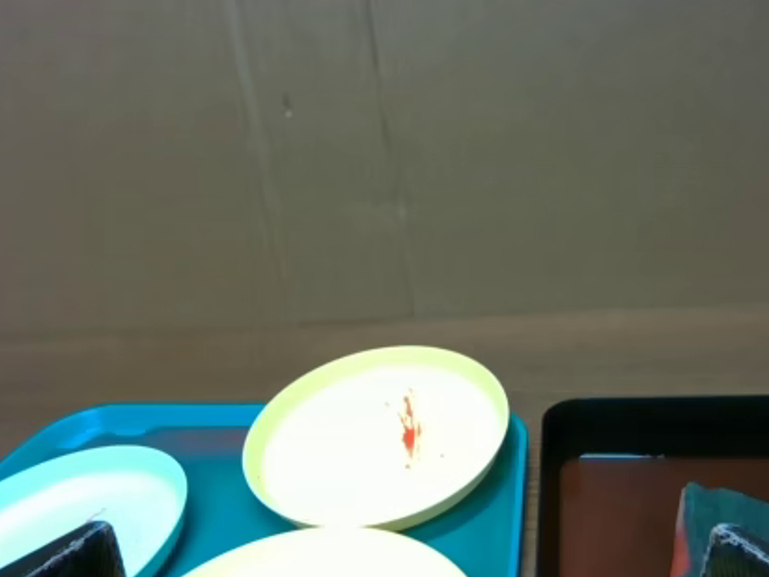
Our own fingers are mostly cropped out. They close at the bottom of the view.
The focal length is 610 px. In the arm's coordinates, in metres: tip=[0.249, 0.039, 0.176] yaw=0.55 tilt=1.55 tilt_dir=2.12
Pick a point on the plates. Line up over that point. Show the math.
Plates: pixel (376, 434)
Where the gripper would land: below the picture
Gap right in the picture ≈ -0.054 m
Gap up in the picture ≈ 0.298 m
Picture right, in the arm's axes = (cos(yaw), sin(yaw)) = (cos(0.55), sin(0.55)) = (0.853, 0.523)
Picture up, in the arm's axes = (-sin(yaw), cos(yaw)) = (-0.523, 0.853)
Move = gap right * picture right + gap up * picture up = -0.054 * (0.853, 0.523) + 0.298 * (-0.523, 0.853) = (-0.202, 0.226) m
Goal = tip + move = (0.249, 0.039) + (-0.202, 0.226) = (0.047, 0.265) m
Distance to move = sqrt((-0.202)^2 + 0.226^2) = 0.303 m
Lined up to begin with (within 0.02 m)? 0.303 >= 0.02, so no
